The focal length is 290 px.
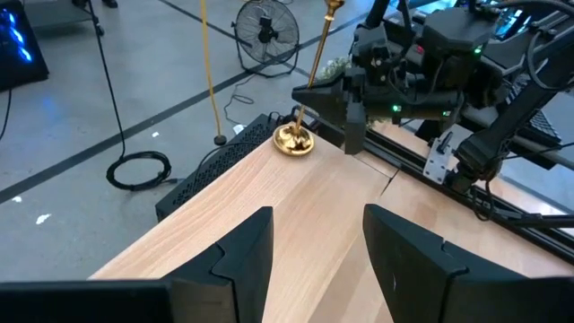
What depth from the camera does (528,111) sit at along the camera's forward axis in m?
0.534

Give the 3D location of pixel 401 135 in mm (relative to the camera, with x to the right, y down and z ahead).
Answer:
(317, -80, 820)

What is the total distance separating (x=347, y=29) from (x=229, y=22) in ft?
4.863

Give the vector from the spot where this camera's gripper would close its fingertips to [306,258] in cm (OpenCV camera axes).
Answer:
(1.0, 9.1, 23.0)

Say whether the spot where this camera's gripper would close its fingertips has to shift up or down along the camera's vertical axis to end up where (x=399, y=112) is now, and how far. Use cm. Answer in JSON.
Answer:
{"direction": "up", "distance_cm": 8.4}

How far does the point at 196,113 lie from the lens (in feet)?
6.520

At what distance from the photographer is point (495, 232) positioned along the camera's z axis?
2.119 ft

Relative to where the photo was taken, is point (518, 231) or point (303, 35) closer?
point (518, 231)

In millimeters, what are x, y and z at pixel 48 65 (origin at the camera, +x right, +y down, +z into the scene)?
(-1675, -685, 2000)

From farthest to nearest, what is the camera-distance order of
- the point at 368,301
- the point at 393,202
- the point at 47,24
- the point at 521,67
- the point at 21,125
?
the point at 47,24, the point at 21,125, the point at 393,202, the point at 368,301, the point at 521,67

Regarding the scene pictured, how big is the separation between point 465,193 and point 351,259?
0.365 metres

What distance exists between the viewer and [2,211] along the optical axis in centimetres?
126.2

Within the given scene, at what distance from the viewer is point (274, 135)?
0.480 meters

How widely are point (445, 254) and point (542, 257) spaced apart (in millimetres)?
783

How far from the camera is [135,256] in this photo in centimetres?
29.9

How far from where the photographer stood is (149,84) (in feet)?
6.881

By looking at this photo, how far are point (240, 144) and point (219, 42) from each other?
212.6cm

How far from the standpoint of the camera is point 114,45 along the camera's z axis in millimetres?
2365

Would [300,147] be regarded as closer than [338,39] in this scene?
Yes

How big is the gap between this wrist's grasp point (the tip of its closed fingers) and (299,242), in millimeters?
254

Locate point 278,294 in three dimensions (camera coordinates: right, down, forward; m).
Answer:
(-0.011, 0.137, 0.304)

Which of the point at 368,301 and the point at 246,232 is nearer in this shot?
the point at 246,232

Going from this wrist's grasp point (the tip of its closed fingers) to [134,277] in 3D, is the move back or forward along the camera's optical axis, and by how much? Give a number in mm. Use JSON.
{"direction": "forward", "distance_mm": 174}

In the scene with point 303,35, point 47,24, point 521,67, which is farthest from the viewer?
point 303,35

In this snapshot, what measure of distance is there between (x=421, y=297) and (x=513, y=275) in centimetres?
1.9

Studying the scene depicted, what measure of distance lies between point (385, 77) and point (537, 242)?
1.988 feet

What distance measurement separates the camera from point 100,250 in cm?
123.2
